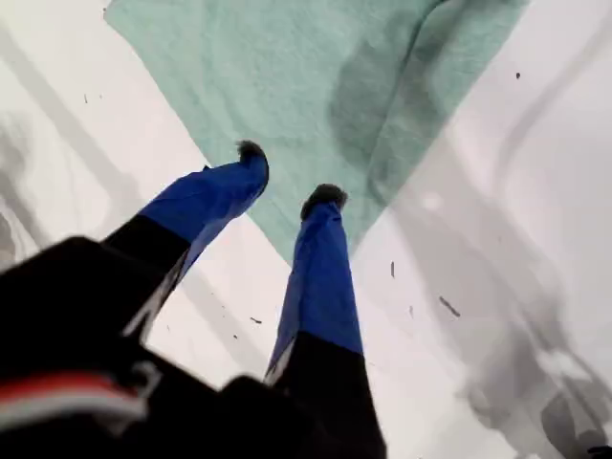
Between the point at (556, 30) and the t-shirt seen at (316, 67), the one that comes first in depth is the point at (556, 30).
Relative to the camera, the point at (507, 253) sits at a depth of 27 centimeters.
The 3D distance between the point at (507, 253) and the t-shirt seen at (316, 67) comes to 16 centimeters.
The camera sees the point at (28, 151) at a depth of 48 centimeters.
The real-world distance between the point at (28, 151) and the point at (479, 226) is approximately 44 centimeters.
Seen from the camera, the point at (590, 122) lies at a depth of 23 centimeters.
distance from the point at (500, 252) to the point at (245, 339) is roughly 22 centimeters
